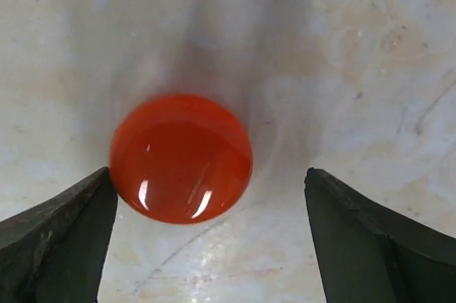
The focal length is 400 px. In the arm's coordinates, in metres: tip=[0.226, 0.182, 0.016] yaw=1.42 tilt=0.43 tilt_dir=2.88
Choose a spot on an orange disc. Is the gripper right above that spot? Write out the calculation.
Orange disc: pixel (181, 159)
Going straight down, the gripper lands at: (214, 174)
Gap right in the image ≈ -0.011 m
Gap up in the image ≈ 0.014 m
Image right, in the arm's axes = (cos(yaw), sin(yaw)) = (cos(1.42), sin(1.42)) = (0.150, 0.989)
Image up, in the arm's axes = (-sin(yaw), cos(yaw)) = (-0.989, 0.150)
Move = gap right × image right + gap up × image up = -0.011 × (0.150, 0.989) + 0.014 × (-0.989, 0.150) = (-0.015, -0.009) m
New position = tip + move = (0.226, 0.182) + (-0.015, -0.009) = (0.211, 0.173) m
Length of the move = √((-0.015)² + (-0.009)²) = 0.017 m
Lined up (within 0.02 m)? 0.017 < 0.02, so yes
